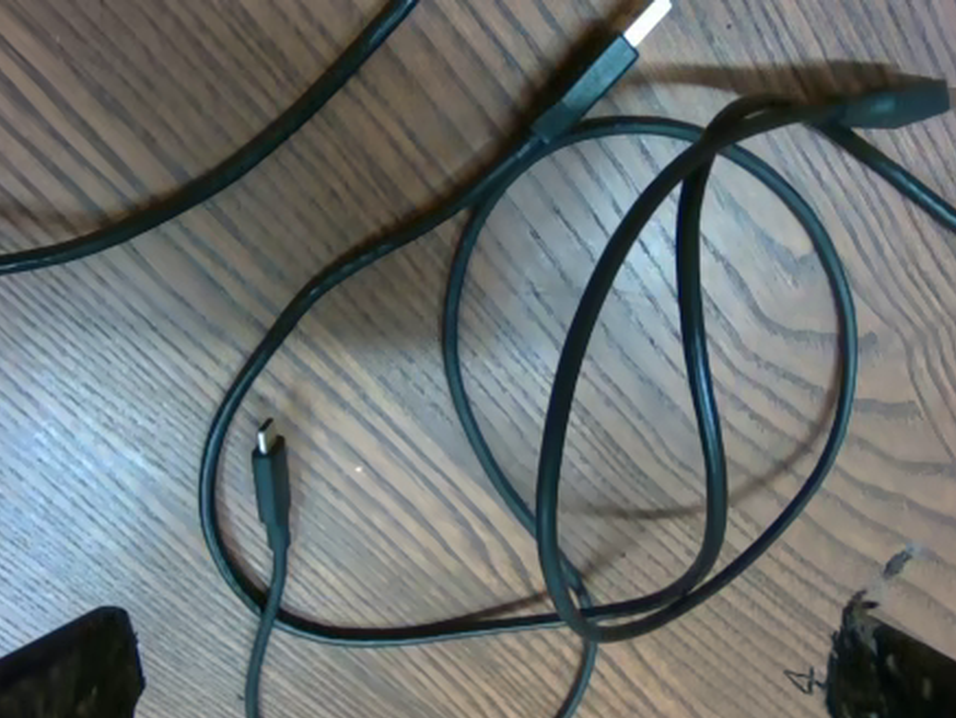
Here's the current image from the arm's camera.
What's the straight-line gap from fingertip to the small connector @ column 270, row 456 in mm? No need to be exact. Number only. 122
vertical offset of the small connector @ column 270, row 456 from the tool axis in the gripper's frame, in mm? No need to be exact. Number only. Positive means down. 31
